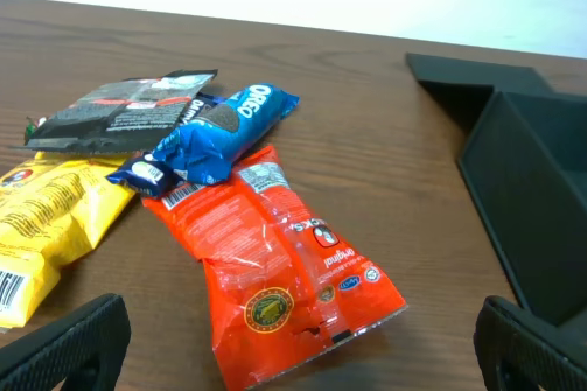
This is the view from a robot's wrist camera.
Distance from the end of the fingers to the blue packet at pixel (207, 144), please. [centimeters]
About 17.8cm straight-line.
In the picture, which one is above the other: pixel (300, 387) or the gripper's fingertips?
The gripper's fingertips appear above pixel (300, 387) in the picture.
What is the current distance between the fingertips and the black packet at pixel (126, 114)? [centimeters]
The gap is 25.7cm.
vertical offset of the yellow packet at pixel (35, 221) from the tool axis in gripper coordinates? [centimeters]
In the end effector's frame, the vertical correction needed to align with the yellow packet at pixel (35, 221) is 4.4cm down.
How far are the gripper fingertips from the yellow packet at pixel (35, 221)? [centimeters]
The fingertips are 19.5cm from the yellow packet at pixel (35, 221).
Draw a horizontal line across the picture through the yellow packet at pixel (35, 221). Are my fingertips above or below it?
In the picture, the fingertips are below the yellow packet at pixel (35, 221).
